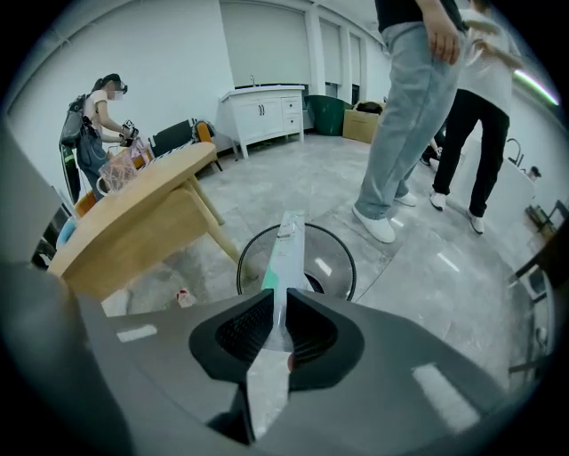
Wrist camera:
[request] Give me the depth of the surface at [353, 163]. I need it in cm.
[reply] 116.6 centimeters
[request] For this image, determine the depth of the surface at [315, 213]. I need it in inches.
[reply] 29.2 inches
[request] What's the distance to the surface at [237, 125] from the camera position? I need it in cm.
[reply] 128.2 centimeters
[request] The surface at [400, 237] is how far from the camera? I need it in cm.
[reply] 55.6 centimeters
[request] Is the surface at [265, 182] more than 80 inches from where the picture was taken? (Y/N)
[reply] N
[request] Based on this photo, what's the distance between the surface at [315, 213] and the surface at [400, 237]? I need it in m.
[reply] 0.478 meters
